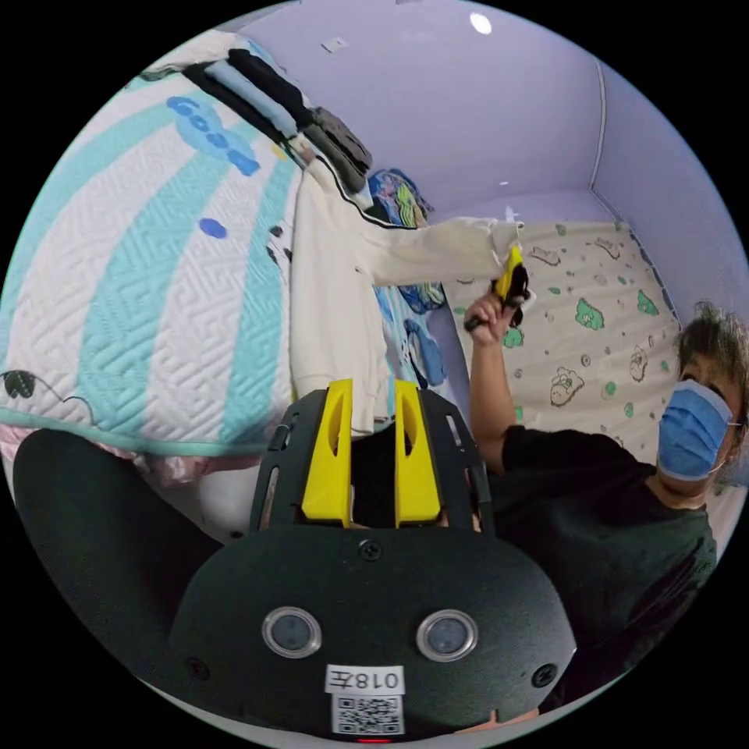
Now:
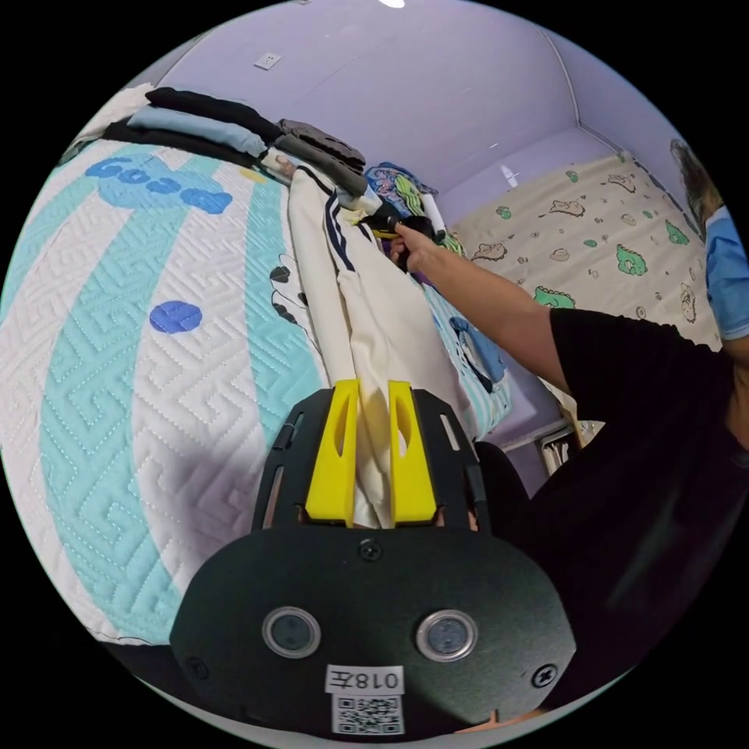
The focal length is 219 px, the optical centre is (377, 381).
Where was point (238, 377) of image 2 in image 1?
[236, 274]
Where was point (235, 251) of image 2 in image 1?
[251, 206]
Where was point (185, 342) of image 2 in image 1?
[214, 244]
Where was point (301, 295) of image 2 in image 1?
[288, 252]
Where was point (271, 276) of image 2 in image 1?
[270, 230]
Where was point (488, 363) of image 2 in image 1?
[428, 366]
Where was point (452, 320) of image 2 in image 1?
[406, 320]
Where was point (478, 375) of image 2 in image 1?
[417, 373]
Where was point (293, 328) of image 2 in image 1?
[274, 266]
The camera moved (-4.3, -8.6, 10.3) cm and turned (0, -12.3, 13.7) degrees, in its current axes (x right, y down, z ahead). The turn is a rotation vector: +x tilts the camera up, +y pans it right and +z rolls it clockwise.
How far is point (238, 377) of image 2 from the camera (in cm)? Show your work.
In image 1: (236, 274)
Lens distortion: too large to triangulate
Estimated depth ~ 13.9 cm
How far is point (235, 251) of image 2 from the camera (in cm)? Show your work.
In image 1: (251, 206)
Lens distortion: too large to triangulate
Estimated depth ~ 19.0 cm
